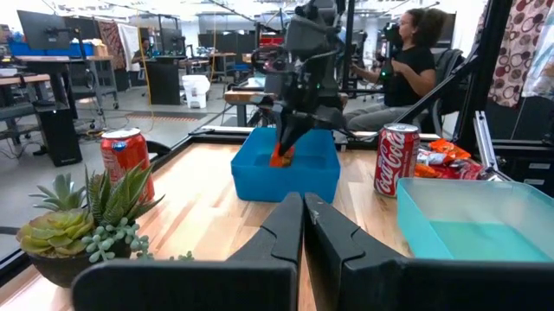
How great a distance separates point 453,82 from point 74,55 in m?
4.829

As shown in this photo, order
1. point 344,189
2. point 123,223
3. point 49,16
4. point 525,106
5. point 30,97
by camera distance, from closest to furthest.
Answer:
1. point 123,223
2. point 344,189
3. point 525,106
4. point 30,97
5. point 49,16

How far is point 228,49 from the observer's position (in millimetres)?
5384

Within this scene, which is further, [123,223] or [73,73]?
[73,73]

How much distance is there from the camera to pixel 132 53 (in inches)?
212.89

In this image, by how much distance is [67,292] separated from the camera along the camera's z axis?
300 mm

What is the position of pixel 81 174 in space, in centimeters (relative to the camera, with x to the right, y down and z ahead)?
(-189.7, 16.5, 267.7)

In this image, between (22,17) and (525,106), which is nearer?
(525,106)

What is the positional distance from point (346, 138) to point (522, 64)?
10.257ft

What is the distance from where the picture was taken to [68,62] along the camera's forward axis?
366.9cm

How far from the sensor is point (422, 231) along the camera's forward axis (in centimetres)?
32.2

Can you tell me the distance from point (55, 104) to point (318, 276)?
3839mm

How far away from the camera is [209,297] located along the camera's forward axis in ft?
0.117

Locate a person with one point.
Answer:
(407, 52)

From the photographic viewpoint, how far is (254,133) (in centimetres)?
68.3

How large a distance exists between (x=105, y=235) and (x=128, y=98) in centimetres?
653.3

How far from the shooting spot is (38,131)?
3.505 meters

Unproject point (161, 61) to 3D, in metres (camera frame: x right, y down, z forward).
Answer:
(-2.242, -1.841, 5.333)
